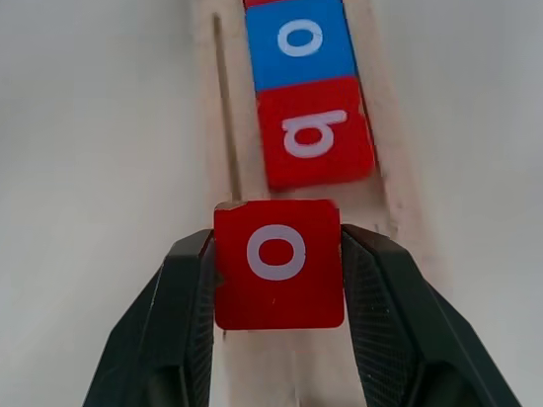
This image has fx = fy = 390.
**Estimate, in the real 3D scene, the distance from the spot at pixel 401,249 to the spot at pixel 337,42.**
6.9cm

**Distance of the spot at pixel 384,275 from the lens?**
7.2cm

**is the spot at pixel 345,190 behind the spot at pixel 138,357 depth-wise**
yes

**Compute the depth of the spot at pixel 312,55 in camera coordinates.**
11.9cm

**Next: the spot at pixel 416,388 or the spot at pixel 337,42, which is closer to the camera?**
the spot at pixel 416,388

**From the camera, how far is the spot at pixel 401,249?**
8.3cm

**What's the straight distance from the spot at pixel 416,388 over to the spot at pixel 384,275?**
2.0cm

**how far between the spot at pixel 312,55 and the spot at pixel 345,190**
4.2cm

